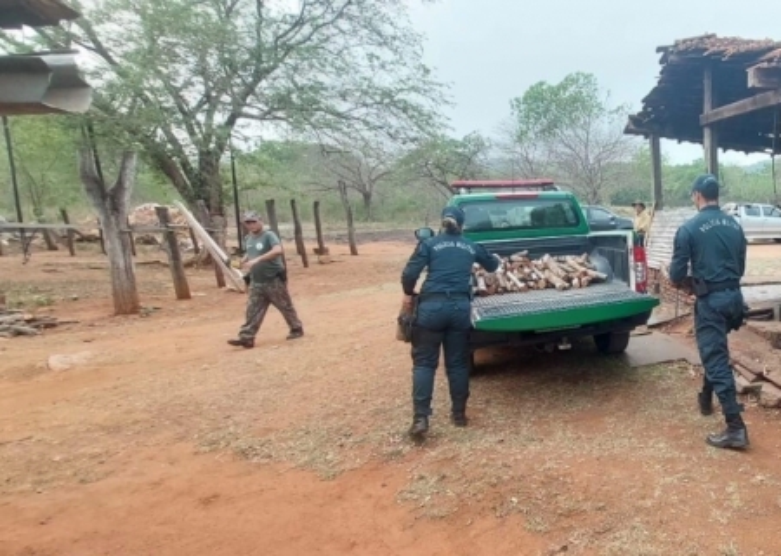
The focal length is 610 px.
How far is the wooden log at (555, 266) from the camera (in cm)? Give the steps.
Opposite edges: (544, 254), (563, 278)
Real size ≈ 29.3 cm
Apparent size = √((563 - 544)² + (278 - 254)²) = 31 px
Distance from the camera = focal length · real size / apparent size = 610 · 29.3 / 31 = 576.5 cm
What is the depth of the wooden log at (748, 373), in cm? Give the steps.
Opposite edges: (732, 364), (759, 381)
Real size ≈ 25.9 cm
Apparent size = √((759 - 732)² + (381 - 364)²) = 32 px
Distance from the camera = focal length · real size / apparent size = 610 · 25.9 / 32 = 493.7 cm
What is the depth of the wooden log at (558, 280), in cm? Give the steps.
Opposite edges: (544, 271), (569, 288)
Real size ≈ 27.9 cm
Apparent size = √((569 - 544)² + (288 - 271)²) = 30 px
Distance from the camera = focal length · real size / apparent size = 610 · 27.9 / 30 = 567.3 cm
